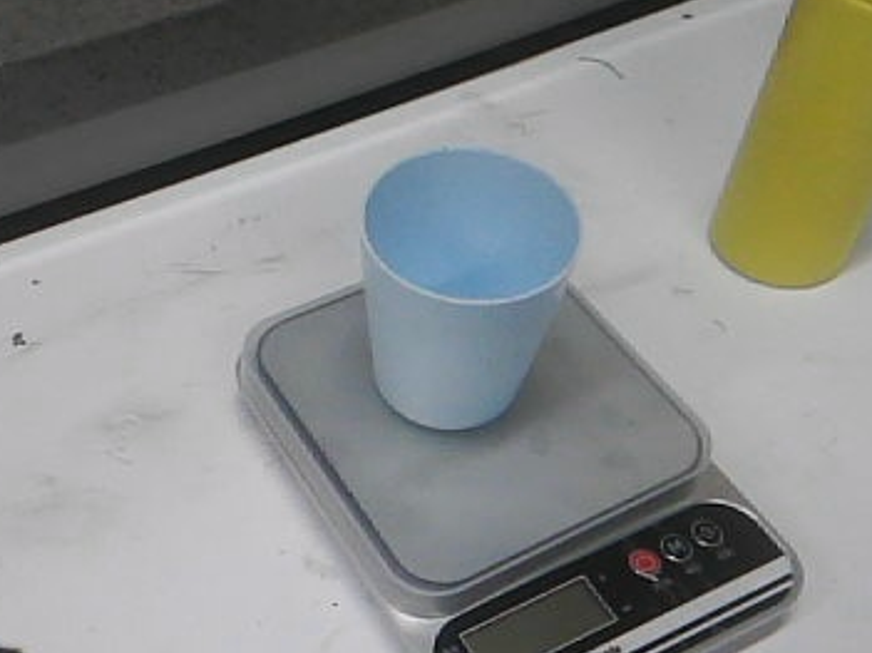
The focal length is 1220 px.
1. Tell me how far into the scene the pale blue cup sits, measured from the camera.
From the viewpoint of this photo, the pale blue cup is 44.1 centimetres away.
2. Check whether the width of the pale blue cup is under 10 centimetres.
Yes.
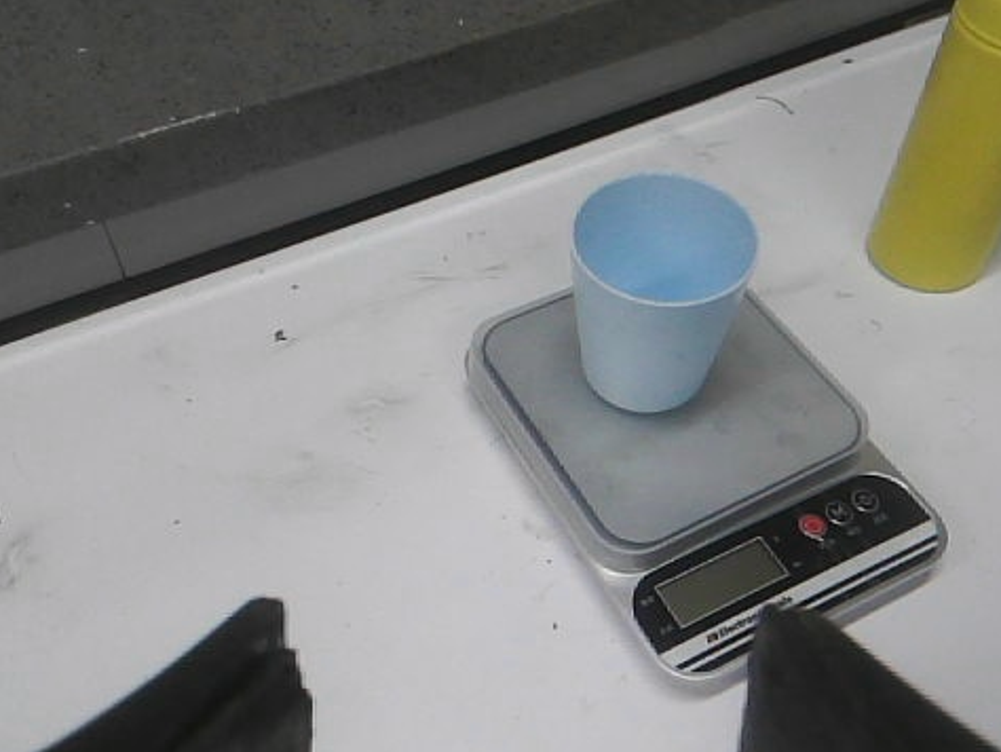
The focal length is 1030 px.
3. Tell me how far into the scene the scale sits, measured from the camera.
From the viewpoint of this photo, the scale is 43.4 centimetres away.
